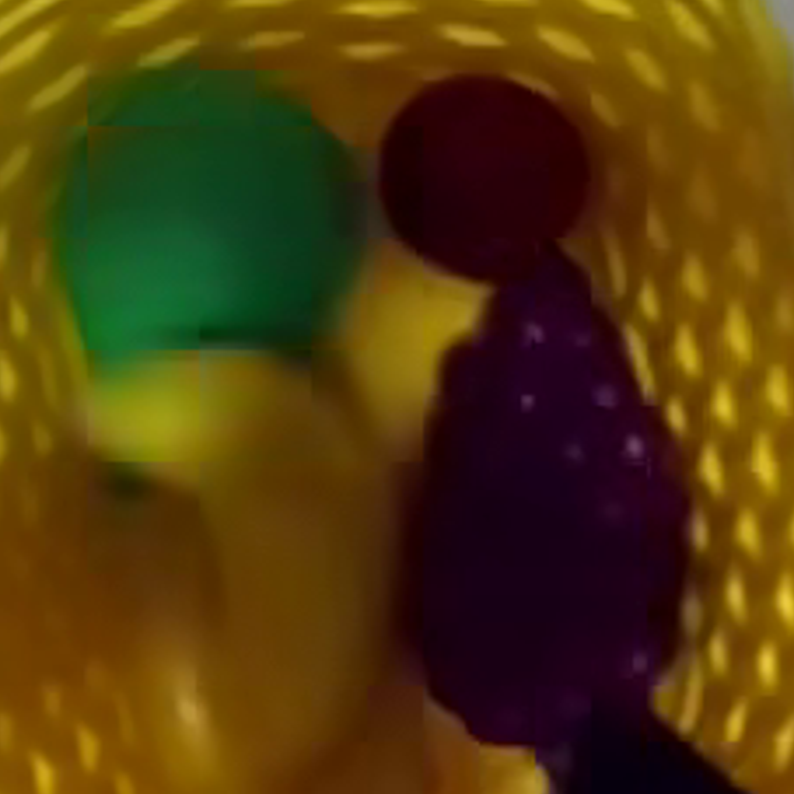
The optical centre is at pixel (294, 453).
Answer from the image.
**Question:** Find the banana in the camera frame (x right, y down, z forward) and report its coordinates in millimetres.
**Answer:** [-5, 19, 285]

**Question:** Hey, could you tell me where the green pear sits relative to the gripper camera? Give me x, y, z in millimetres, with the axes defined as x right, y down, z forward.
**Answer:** [-19, -49, 274]

